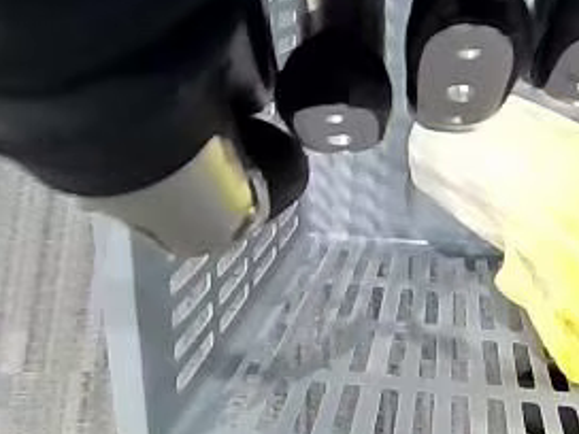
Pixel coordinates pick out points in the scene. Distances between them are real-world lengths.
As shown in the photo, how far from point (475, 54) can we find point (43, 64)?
2.03 inches

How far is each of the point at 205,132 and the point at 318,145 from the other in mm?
31

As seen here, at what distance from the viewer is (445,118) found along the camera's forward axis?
9.4cm

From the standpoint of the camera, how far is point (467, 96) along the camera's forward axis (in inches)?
3.47

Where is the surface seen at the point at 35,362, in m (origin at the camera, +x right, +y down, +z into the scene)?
(-0.332, 0.189, 0.894)

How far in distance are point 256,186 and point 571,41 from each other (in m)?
0.049

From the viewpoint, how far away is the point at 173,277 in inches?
9.14

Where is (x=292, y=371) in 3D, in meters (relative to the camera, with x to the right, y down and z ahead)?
(0.002, 0.064, 0.277)

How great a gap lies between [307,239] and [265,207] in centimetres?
27.7

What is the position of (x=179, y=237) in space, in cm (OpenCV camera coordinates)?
(-1.5, 0.3, 9.4)

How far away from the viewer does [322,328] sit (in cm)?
30.1

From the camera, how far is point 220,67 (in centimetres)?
7.2

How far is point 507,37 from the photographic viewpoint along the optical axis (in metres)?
0.077

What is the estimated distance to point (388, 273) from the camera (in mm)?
346

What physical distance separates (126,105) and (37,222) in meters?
0.949

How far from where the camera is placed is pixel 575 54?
80mm

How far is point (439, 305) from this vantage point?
31.0 cm
